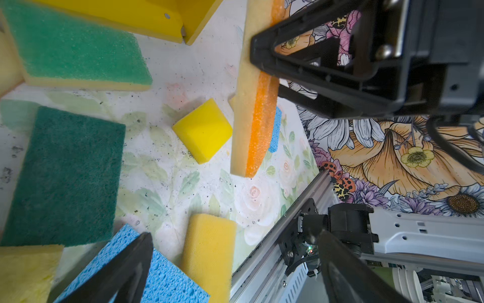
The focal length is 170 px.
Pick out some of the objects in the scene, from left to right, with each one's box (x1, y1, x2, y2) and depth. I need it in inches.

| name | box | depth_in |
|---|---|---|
| dark green scouring pad | [1, 107, 126, 246] | 6.0 |
| yellow plastic container | [33, 0, 222, 45] | 11.3 |
| blue sponge | [54, 224, 210, 303] | 6.9 |
| yellow sponge | [172, 99, 232, 164] | 10.5 |
| yellow sponge | [180, 214, 236, 303] | 8.6 |

